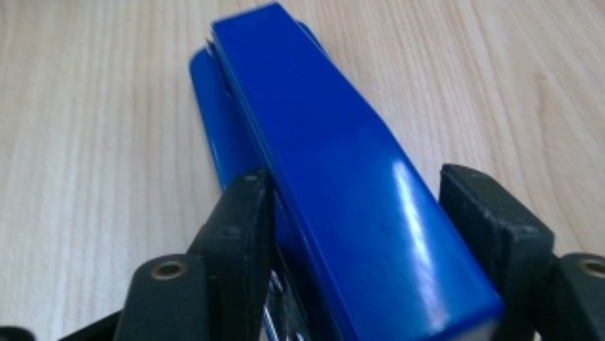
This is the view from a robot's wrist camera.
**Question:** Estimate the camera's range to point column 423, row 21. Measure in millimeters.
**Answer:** 167 mm.

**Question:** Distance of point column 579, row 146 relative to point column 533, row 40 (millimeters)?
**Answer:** 49 mm.

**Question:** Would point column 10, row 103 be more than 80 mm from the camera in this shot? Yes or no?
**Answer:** Yes.

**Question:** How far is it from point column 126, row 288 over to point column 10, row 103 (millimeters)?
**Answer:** 98 mm.

